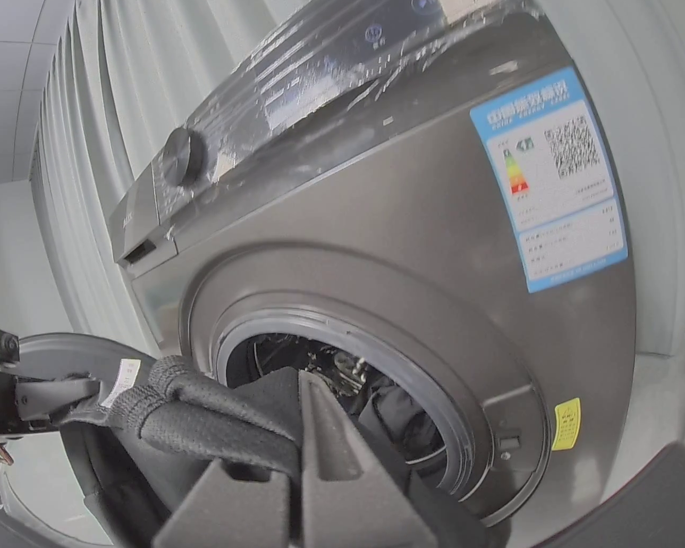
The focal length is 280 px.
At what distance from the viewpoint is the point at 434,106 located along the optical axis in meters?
0.138

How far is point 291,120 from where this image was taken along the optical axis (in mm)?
164

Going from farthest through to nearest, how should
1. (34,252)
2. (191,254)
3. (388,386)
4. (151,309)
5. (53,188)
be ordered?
(34,252) > (53,188) > (388,386) > (151,309) > (191,254)

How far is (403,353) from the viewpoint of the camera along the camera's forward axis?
22.1cm

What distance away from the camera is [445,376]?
0.214 metres

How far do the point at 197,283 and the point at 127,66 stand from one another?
1367 millimetres

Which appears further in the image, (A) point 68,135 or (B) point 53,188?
(B) point 53,188

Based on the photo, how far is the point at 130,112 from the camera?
88.1 cm

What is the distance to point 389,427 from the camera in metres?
0.404

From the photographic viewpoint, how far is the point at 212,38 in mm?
672

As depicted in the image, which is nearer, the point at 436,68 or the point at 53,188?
the point at 436,68

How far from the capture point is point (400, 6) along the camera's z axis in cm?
11.5

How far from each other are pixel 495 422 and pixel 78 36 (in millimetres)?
2393

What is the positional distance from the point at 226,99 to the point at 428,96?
0.164 meters

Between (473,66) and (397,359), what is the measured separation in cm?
20.5

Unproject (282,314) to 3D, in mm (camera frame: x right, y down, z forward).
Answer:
(-54, 39, 255)

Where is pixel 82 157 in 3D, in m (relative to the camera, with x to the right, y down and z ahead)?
(-1.382, -0.588, 0.976)

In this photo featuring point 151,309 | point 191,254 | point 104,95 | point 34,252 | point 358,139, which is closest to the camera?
point 358,139

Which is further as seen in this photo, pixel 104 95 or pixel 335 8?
pixel 104 95

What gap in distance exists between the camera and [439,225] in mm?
165

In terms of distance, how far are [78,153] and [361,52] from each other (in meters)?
1.767

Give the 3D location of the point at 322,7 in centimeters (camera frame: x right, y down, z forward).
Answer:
(-0.5, -17.8, 13.4)

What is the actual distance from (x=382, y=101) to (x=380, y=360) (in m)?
0.187
